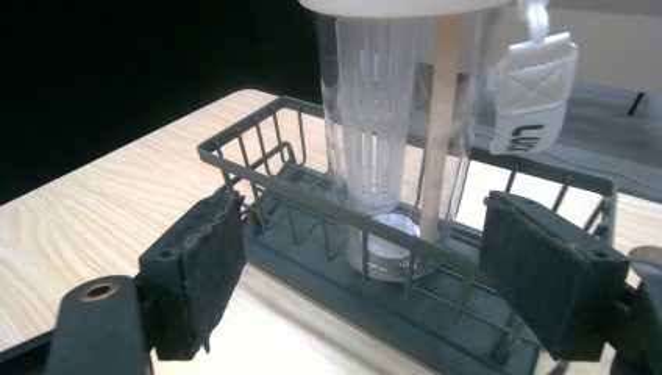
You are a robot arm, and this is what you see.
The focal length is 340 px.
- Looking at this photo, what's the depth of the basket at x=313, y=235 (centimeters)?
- 26.3 cm
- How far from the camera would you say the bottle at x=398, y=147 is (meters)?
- 0.144 m
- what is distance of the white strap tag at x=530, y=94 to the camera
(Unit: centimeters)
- 13.3 cm
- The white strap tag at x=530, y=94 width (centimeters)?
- 2.8 cm
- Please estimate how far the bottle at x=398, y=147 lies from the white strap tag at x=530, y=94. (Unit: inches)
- 2.2 in
